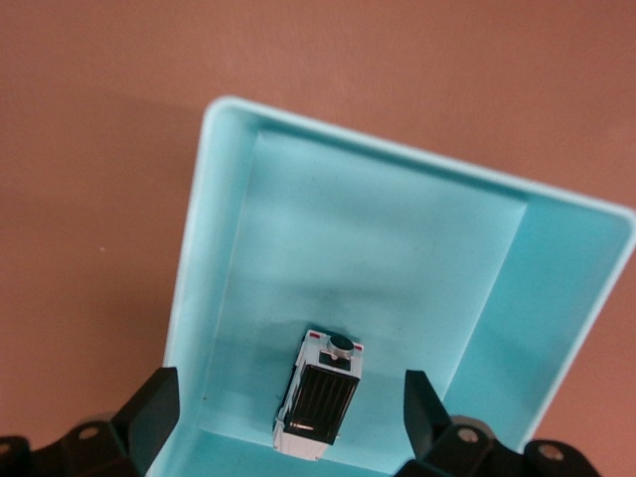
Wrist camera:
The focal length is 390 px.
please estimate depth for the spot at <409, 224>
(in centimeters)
31 centimetres
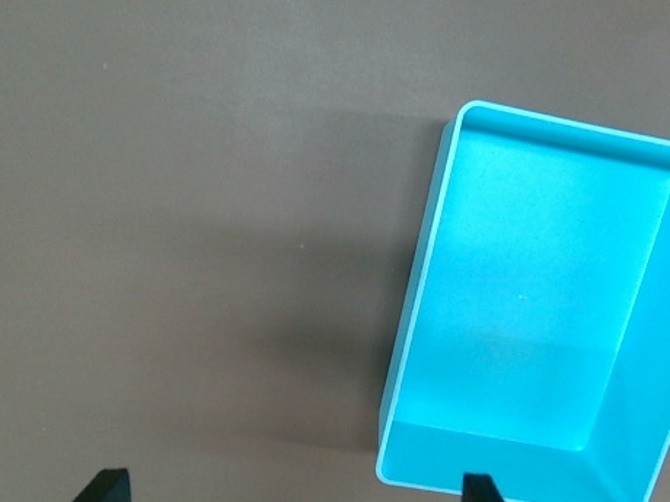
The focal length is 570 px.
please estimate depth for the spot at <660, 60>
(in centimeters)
50 centimetres
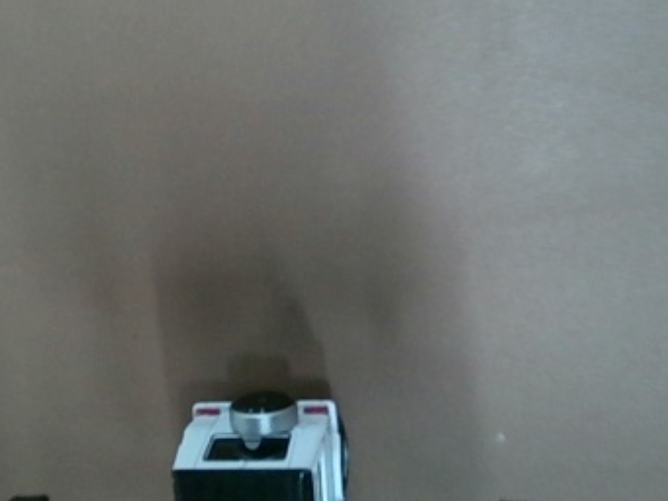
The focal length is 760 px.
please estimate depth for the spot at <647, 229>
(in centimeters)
25 centimetres
